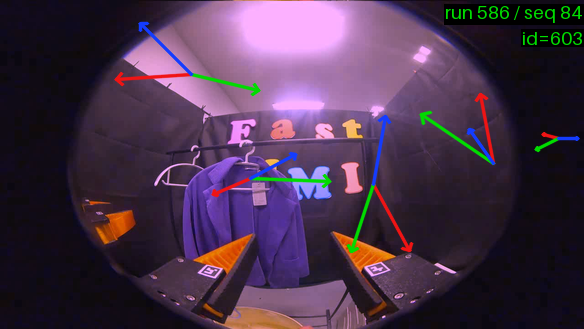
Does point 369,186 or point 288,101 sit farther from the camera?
point 288,101
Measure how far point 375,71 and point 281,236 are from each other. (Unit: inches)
110.4 inches
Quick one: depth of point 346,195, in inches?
45.0 inches
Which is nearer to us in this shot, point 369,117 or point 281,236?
point 281,236
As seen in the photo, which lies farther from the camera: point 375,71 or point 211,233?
point 375,71
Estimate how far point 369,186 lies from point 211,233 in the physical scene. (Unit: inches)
45.9 inches
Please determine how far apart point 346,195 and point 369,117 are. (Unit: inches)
35.5 inches
